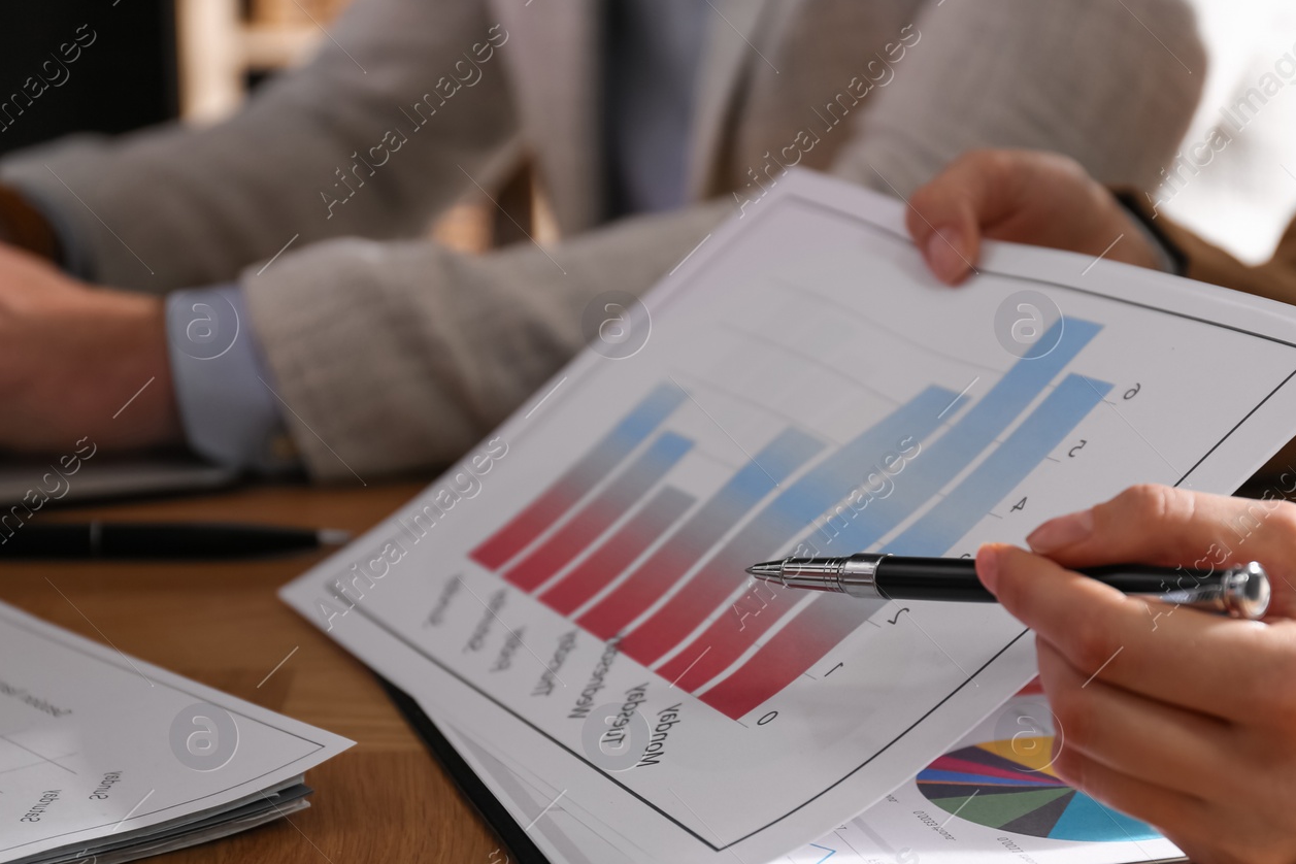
1. distance camera the black ballpoint pen at (970, 589)
Answer in mm. No need to be exact.
about 410 millimetres
2. Estimate the black ballpoint pen at (970, 589)'s real width, not how big it looks in the image. Answer in mm. No need to be exact.
about 11 millimetres
